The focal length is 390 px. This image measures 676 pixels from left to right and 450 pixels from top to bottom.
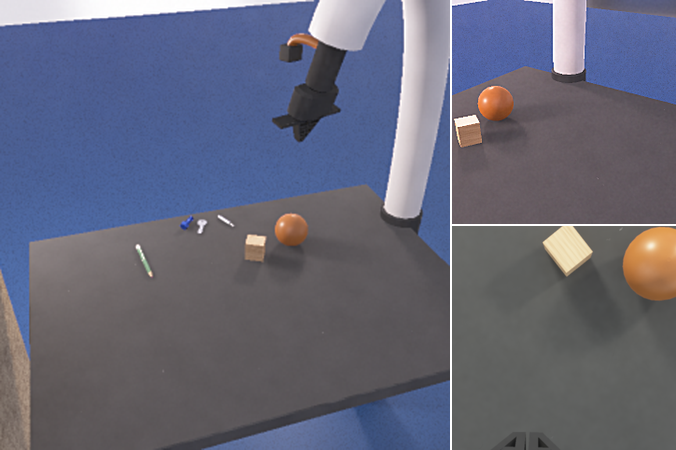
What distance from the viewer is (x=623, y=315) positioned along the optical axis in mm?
407

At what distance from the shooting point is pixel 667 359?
40.9cm

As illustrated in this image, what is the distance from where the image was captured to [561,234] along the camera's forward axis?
0.364 meters

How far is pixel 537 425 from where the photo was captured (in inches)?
16.34

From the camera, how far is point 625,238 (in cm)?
40.2

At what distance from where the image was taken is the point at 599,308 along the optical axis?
16.01 inches

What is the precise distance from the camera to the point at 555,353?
1.345 feet

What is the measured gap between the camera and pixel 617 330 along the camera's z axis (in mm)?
408

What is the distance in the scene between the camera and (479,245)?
1.326 feet
